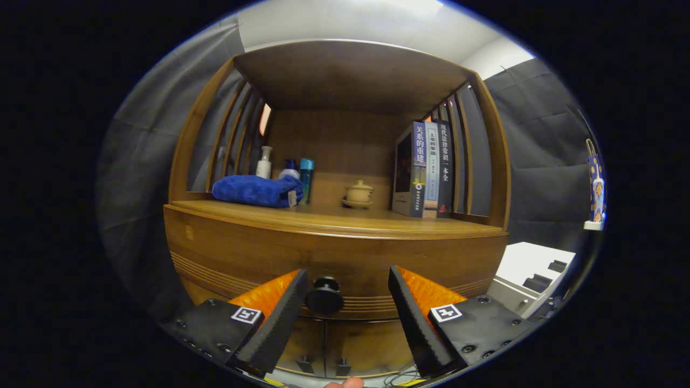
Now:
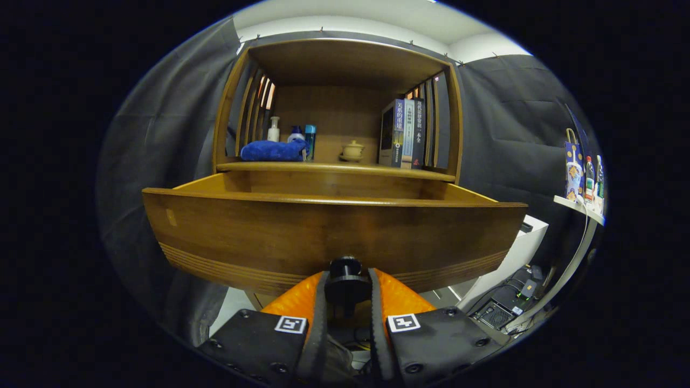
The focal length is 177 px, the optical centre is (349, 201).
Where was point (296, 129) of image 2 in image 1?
[290, 163]
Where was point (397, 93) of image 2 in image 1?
[413, 119]
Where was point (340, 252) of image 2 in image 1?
moved
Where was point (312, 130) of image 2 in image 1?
[309, 166]
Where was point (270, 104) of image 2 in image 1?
[263, 130]
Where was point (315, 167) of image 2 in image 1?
[289, 224]
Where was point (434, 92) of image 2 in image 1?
[461, 111]
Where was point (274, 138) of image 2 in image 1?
[263, 173]
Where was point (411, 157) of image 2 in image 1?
[436, 202]
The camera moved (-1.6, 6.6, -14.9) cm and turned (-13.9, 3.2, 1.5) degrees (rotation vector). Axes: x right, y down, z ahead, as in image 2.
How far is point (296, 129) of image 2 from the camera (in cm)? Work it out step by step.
In image 1: (290, 163)
Lens distortion: too large to triangulate
Depth ≈ 62.1 cm
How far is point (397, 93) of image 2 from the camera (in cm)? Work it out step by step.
In image 1: (413, 119)
Lens distortion: too large to triangulate
Depth ≈ 65.8 cm
